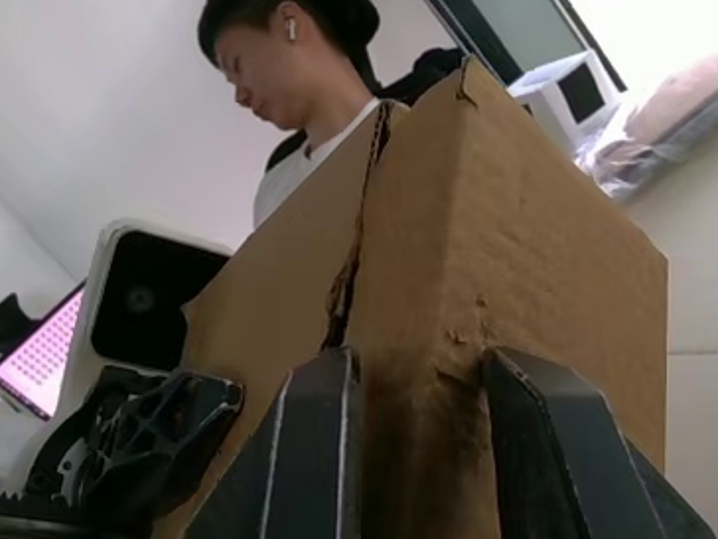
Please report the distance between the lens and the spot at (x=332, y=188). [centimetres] 14.4 centimetres.
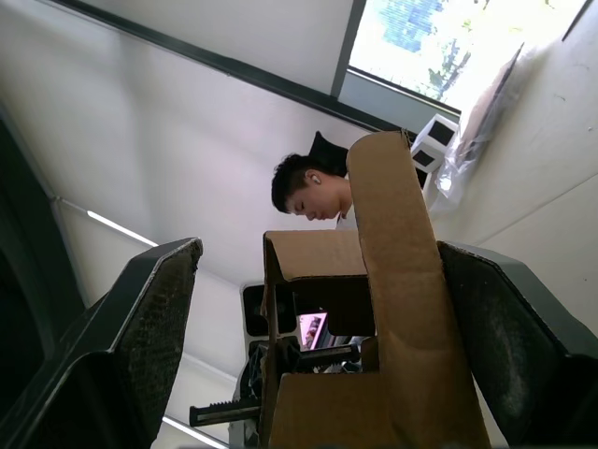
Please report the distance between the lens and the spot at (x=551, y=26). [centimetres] 49.1 centimetres.
